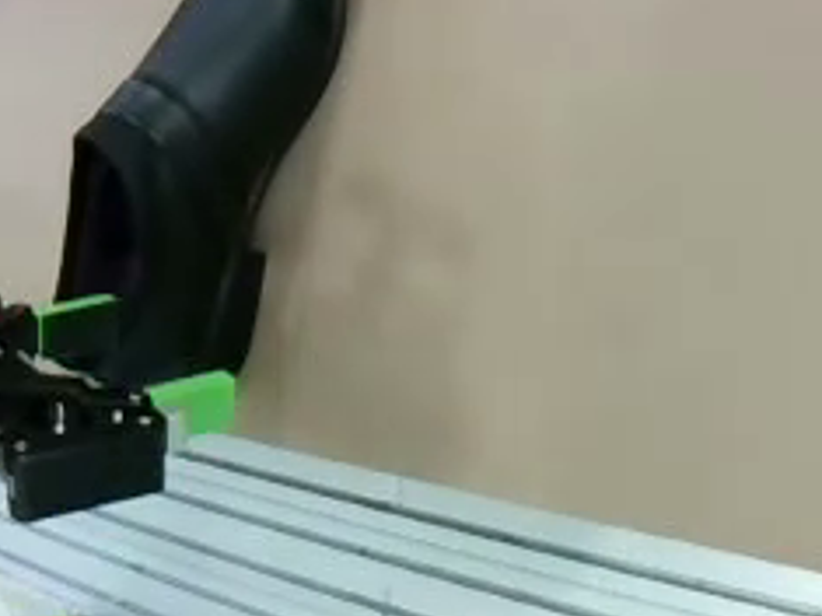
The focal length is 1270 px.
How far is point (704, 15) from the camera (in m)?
0.473
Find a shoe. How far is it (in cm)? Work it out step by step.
Position in the image: (176, 155)
Edge pixels: (120, 84), (294, 137)
Apparent size = √((294 − 120)² + (137 − 84)²) = 182 px
Actual size ≈ 8.4 cm
Depth = focal length × actual size / apparent size = 1270 × 8.4 / 182 = 58.6 cm
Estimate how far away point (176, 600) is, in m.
0.868
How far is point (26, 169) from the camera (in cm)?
74.4
